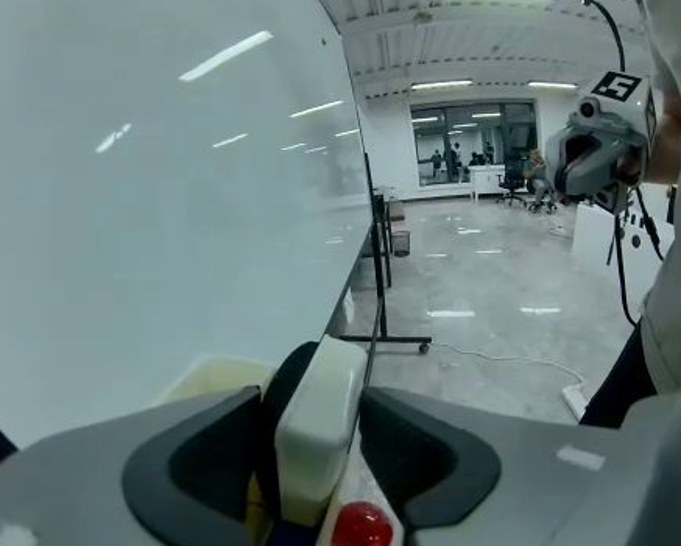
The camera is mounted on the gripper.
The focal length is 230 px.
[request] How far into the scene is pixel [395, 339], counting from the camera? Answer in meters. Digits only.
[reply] 1.482
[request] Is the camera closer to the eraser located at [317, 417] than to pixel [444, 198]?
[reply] Yes
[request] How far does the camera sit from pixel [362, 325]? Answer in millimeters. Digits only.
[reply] 1752
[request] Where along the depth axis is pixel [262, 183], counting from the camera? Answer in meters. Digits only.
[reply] 0.233
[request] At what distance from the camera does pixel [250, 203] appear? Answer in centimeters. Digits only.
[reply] 21.1
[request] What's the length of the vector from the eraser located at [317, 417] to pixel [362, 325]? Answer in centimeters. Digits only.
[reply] 172.0
